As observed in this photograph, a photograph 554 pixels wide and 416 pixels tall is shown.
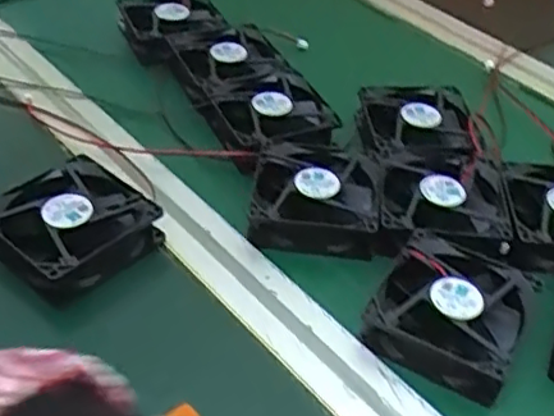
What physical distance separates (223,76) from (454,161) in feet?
0.619

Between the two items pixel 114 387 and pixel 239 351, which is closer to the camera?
pixel 114 387

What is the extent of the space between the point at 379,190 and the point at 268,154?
8.0 cm

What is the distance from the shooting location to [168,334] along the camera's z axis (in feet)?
1.581

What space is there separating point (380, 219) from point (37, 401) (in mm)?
261

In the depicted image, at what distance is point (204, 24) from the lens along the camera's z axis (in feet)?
2.031

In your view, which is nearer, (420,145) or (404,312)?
(404,312)

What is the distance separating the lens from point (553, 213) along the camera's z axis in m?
0.443

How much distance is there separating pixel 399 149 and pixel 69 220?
22.3 centimetres

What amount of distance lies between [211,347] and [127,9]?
31.8 cm

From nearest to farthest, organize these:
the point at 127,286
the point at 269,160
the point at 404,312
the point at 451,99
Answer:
the point at 404,312
the point at 127,286
the point at 269,160
the point at 451,99

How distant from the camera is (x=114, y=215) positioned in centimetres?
42.1

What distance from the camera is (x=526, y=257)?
440mm

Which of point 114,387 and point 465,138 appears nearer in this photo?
point 114,387

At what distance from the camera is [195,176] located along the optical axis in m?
0.520

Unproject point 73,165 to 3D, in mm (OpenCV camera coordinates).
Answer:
(-127, -26, 448)

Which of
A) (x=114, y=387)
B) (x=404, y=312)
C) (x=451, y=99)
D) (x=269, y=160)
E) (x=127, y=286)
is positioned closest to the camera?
(x=114, y=387)

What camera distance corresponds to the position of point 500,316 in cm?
38.9

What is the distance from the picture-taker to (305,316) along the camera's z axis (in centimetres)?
39.5

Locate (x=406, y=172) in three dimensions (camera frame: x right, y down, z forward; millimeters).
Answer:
(88, -24, 482)

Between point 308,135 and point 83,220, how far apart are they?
17.1cm

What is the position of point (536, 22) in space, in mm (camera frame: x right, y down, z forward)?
(281, -200, 769)

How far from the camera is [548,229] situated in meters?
0.433
